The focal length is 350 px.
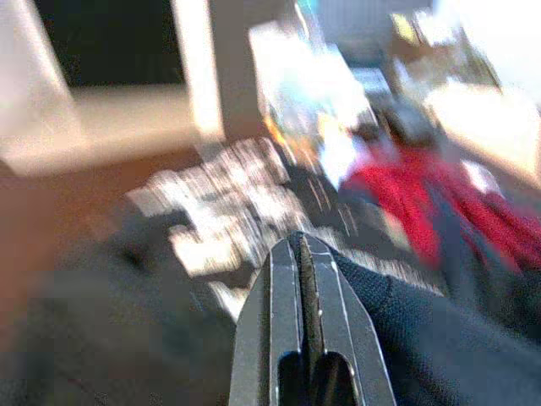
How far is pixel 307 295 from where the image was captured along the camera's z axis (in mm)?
81

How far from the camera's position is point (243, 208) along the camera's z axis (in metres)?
0.320

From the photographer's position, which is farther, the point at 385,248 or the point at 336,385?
the point at 385,248

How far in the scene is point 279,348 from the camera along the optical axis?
0.214 feet

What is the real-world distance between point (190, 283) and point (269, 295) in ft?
0.541

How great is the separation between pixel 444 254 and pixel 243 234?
16.4 centimetres

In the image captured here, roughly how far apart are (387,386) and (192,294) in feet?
0.579

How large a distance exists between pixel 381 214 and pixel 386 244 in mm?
49

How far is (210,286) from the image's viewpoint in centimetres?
22.8

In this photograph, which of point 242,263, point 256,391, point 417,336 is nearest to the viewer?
point 256,391

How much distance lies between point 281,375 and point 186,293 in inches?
6.67

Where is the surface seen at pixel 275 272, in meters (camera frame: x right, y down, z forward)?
(0.001, 0.017, 0.085)

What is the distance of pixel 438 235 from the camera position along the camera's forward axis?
303 millimetres

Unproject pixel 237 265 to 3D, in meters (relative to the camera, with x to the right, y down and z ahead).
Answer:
(-0.026, 0.046, 0.249)

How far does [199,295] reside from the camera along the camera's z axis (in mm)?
219

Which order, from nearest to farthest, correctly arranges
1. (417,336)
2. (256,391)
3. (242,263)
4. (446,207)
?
(256,391)
(417,336)
(242,263)
(446,207)

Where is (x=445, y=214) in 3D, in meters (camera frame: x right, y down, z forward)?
(0.168, 0.013, 0.335)

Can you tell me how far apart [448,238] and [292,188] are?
0.151 meters

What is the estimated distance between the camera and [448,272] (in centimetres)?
26.3

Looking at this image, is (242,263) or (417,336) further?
(242,263)

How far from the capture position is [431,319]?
103 mm

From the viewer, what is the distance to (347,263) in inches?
4.50
